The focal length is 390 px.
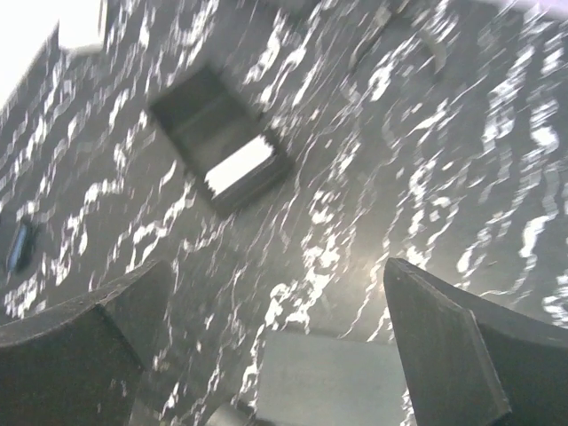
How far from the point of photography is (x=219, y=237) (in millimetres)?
520

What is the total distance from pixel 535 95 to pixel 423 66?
0.478 feet

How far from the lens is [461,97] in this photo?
0.51 meters

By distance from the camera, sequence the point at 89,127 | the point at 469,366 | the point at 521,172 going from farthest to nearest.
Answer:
the point at 89,127 > the point at 521,172 > the point at 469,366

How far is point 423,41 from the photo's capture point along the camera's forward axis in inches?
21.30

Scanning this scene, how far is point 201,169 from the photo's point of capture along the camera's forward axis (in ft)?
1.78

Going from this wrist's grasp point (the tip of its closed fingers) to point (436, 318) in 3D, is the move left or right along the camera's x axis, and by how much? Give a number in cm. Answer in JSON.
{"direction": "right", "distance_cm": 4.2}

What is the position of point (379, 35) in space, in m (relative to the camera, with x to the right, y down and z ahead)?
(0.137, -0.257, 0.555)

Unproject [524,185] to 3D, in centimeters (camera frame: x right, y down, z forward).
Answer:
(29.3, -3.3, 46.8)

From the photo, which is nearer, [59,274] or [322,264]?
[322,264]

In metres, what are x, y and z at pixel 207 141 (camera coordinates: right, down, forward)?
(-0.112, -0.104, 0.559)

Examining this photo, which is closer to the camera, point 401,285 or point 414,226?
point 401,285

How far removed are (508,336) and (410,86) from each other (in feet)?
1.69

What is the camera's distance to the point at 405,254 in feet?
1.55

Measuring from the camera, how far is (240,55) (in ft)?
1.93

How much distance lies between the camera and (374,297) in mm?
466

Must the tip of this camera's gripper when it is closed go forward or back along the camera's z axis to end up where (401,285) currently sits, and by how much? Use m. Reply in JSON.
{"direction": "back", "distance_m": 0.022}

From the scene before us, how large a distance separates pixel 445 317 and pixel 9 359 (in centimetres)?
9.0

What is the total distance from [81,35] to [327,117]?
0.44 m

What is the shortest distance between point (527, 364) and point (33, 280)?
64.3 centimetres

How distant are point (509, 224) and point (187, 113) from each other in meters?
0.45

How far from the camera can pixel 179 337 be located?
0.49 metres

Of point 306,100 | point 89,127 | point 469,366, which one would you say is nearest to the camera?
point 469,366

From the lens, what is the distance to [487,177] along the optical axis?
47.8 centimetres

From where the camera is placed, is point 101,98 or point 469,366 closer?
point 469,366

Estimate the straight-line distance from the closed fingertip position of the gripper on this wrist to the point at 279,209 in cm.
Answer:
36.8

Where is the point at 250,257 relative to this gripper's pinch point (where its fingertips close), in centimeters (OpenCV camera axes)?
(-4.1, 3.8, 35.7)
